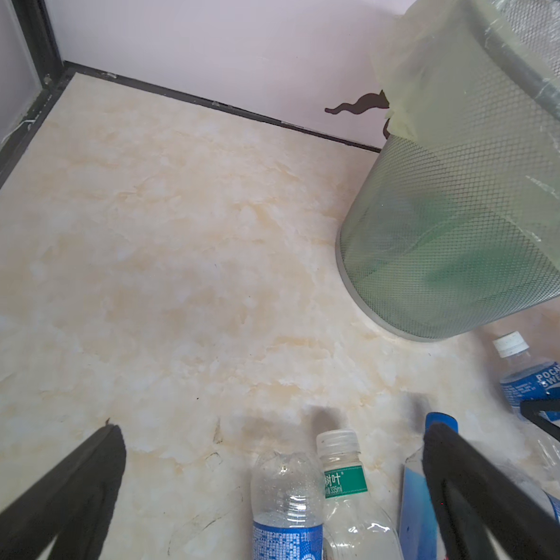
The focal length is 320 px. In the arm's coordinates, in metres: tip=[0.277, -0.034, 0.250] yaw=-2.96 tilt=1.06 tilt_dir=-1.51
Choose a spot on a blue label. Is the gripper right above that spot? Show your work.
Blue label: at (280, 544)
Spot straight below the gripper: (212, 473)
Error right in the picture ≈ 0.050 m
Error up in the picture ≈ -0.044 m
Picture right, in the arm's axes = (cos(yaw), sin(yaw)) = (cos(-2.96), sin(-2.96)) = (-0.984, -0.181)
Picture up, in the arm's axes = (-sin(yaw), cos(yaw)) = (0.181, -0.984)
Move = error right × picture right + error up × picture up = 0.050 × (-0.984, -0.181) + (-0.044) × (0.181, -0.984) = (-0.057, 0.034) m
Goal = tip + move = (0.277, -0.034) + (-0.057, 0.034) = (0.220, 0.000) m
Distance to move = √((-0.057)² + 0.034²) = 0.066 m
Lined up (within 0.02 m)? 0.066 ≥ 0.02, so no
